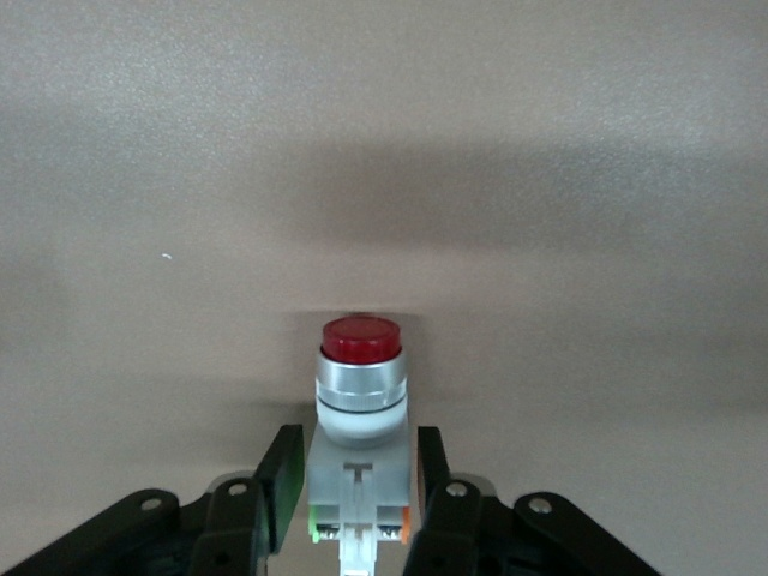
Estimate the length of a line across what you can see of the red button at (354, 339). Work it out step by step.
True span: about 2.3 cm
Opposite edges: (323, 339), (400, 339)
Apparent span = 400 - 323 = 77 px
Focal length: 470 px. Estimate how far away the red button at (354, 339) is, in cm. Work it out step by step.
Depth = focal length * true span / apparent span = 470 * 2.3 / 77 = 14.0 cm
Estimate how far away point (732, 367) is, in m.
0.17
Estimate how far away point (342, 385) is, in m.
0.13
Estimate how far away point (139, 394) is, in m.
0.16
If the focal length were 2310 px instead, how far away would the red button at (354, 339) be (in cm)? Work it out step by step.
Depth = focal length * true span / apparent span = 2310 * 2.3 / 77 = 69.0 cm
